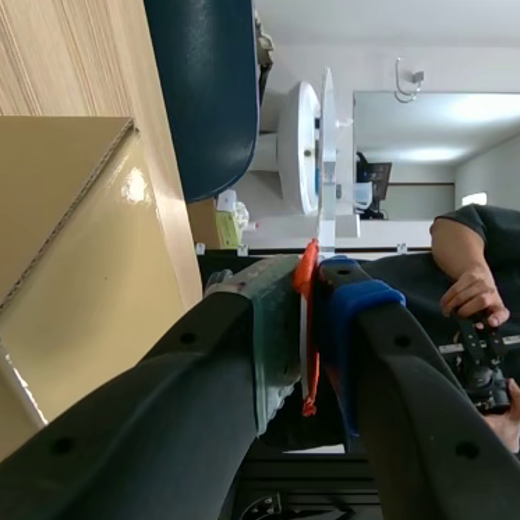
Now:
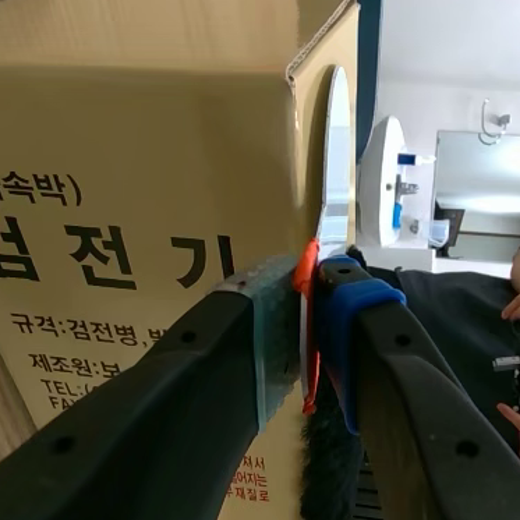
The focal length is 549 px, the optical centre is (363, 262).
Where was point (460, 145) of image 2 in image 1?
[378, 104]
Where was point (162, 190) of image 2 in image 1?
out of view
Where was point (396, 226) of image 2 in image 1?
[318, 193]
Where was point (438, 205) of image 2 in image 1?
[363, 163]
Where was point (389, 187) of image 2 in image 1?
[308, 153]
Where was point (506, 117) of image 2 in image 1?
[420, 74]
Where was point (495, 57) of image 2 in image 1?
[403, 14]
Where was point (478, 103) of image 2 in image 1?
[392, 61]
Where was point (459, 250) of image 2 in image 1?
[388, 205]
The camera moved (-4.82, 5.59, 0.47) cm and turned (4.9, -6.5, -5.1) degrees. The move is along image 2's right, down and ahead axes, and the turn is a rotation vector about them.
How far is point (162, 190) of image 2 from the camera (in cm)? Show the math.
Match in image 1: out of view, so can't triangulate
Estimated depth ≈ 12.5 cm
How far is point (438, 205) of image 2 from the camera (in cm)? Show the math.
Match in image 1: (363, 163)
Lens distortion: small
Corrected for the turn = (363, 163) rotated by (-4.9, 6.5, 5.1) degrees = (432, 213)
Disparity in y = 213 - 205 = 8 px, too small to triangulate
Estimated depth ≈ 315.0 cm
